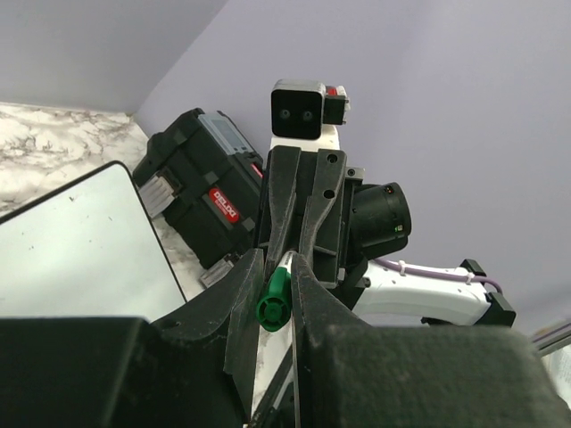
Which is at less depth: pixel (495, 20) or pixel (64, 239)?
(1) pixel (64, 239)
(2) pixel (495, 20)
(1) pixel (64, 239)
Seen from the camera, which is farther off, pixel (233, 42) or pixel (406, 269)?
(1) pixel (233, 42)
(2) pixel (406, 269)
(1) pixel (233, 42)
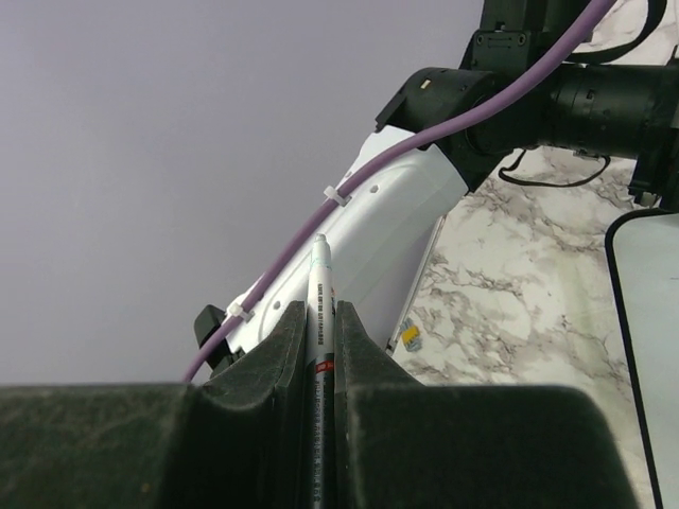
Which is at less depth: pixel (333, 248) or pixel (54, 206)?
(1) pixel (333, 248)
(2) pixel (54, 206)
(1) pixel (333, 248)
Seen from the camera, which is farther off, pixel (41, 144) or pixel (157, 225)?
(1) pixel (41, 144)
(2) pixel (157, 225)
(2) pixel (157, 225)
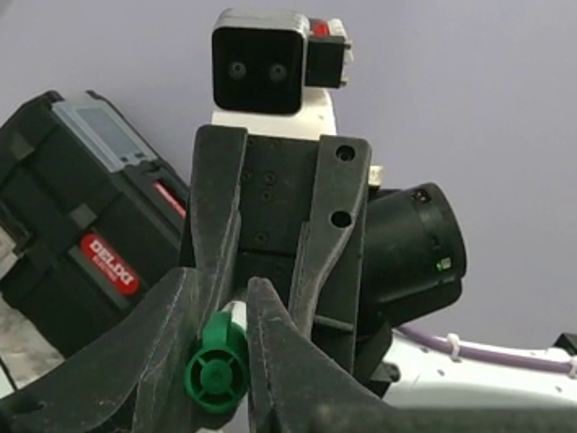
Which is at less depth: pixel (457, 2) or pixel (259, 28)?
(1) pixel (457, 2)
(2) pixel (259, 28)
(2) pixel (259, 28)
Seen from the camera, which is farther off, pixel (528, 23) or pixel (217, 91)?
(1) pixel (217, 91)
(2) pixel (528, 23)
(2) pixel (528, 23)
